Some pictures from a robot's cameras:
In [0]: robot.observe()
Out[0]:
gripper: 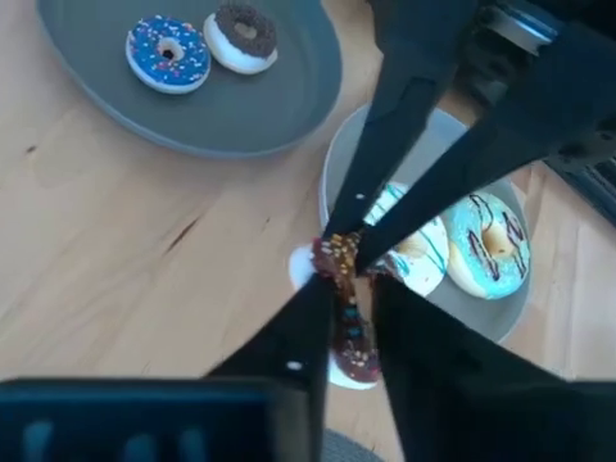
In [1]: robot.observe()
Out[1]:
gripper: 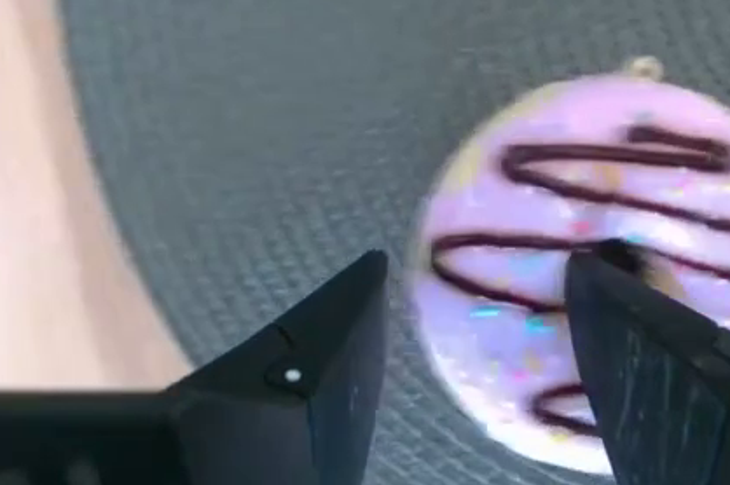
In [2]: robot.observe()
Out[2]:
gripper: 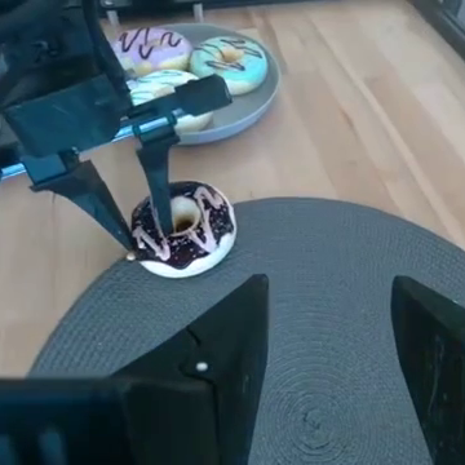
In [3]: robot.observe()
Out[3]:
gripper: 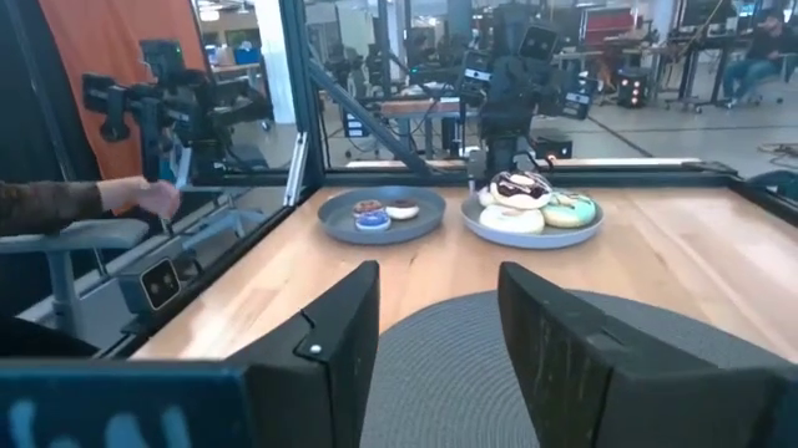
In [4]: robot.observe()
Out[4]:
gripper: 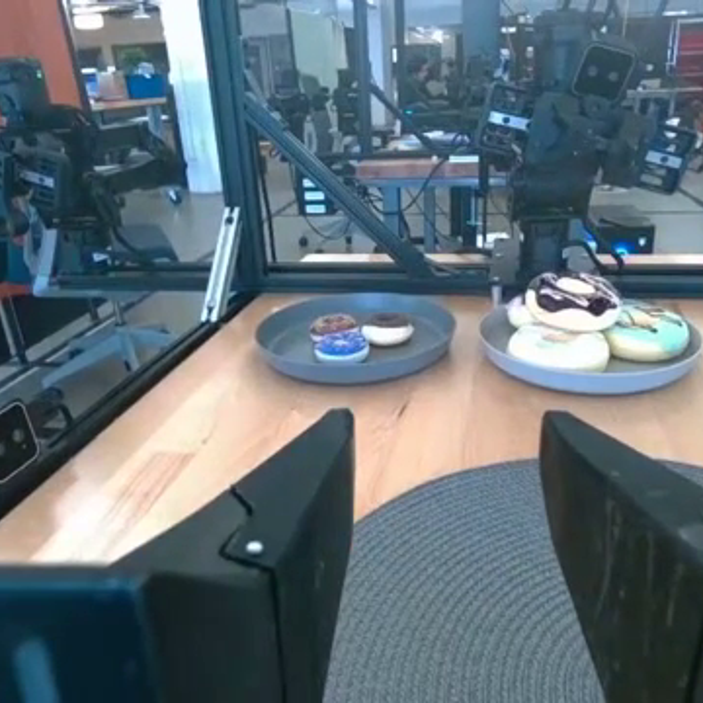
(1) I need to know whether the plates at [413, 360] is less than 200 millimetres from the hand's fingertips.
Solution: No.
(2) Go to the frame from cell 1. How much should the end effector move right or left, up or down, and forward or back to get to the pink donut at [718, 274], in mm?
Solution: Right 34 millimetres / up 13 millimetres / back 18 millimetres.
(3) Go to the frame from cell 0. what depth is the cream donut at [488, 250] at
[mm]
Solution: Roughly 299 millimetres.
